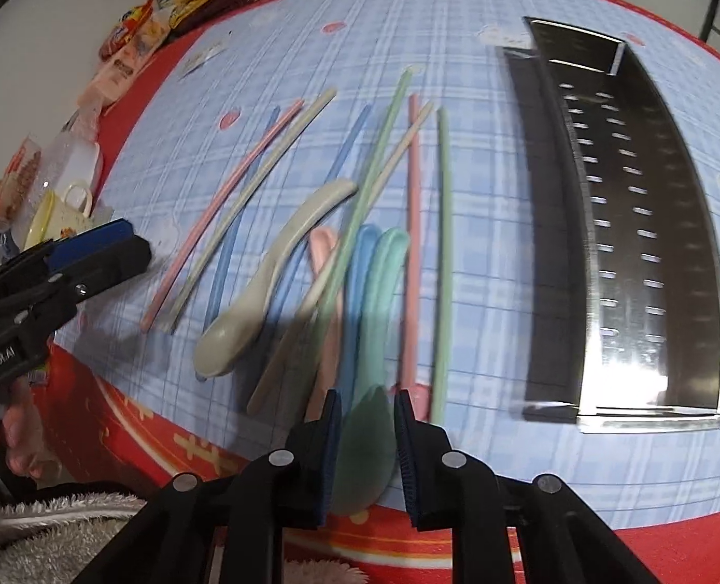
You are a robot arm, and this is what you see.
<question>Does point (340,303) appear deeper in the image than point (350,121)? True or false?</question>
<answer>False.</answer>
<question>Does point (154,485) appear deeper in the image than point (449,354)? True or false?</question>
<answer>True.</answer>
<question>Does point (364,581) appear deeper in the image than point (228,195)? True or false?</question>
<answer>False.</answer>
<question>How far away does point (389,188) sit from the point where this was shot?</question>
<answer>Roughly 7.4 in.</answer>
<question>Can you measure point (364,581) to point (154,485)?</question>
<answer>Roughly 7.2 in.</answer>
